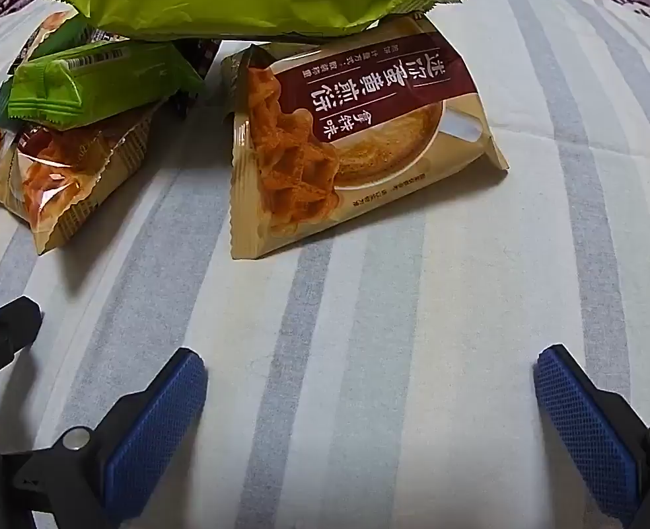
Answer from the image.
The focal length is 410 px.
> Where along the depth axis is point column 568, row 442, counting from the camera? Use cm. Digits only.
8.1
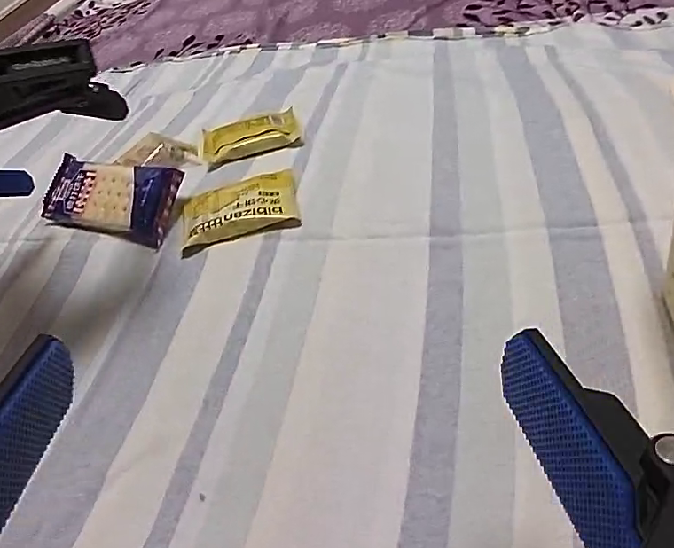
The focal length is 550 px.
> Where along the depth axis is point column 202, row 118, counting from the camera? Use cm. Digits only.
47.4
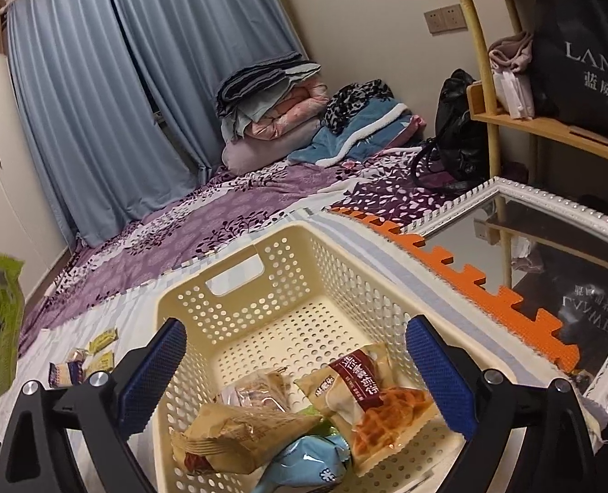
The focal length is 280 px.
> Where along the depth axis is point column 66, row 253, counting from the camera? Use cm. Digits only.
125.9
